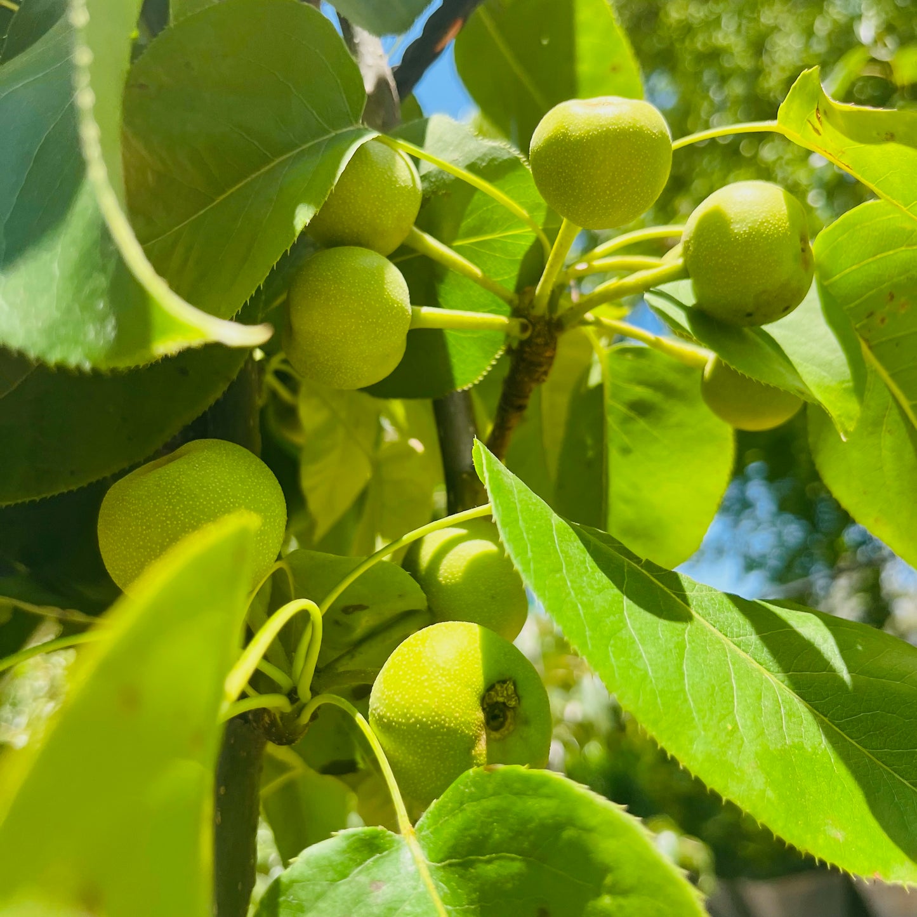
The young fruit on branch at (188, 505) and the green unripe pear at (457, 707): distance (centimetres)?
Answer: 5.5 centimeters
Does the camera see the green stem at (399, 546) at a greater distance than the thin green petiole at (391, 786)?
Answer: Yes
Which has more distance from the camera: the dark green leaf at (475, 245) or the young fruit on branch at (188, 505)?
Answer: The dark green leaf
Quick one: depth of the green unripe pear at (457, 707) (centimetres)?
Answer: 23.1 centimeters
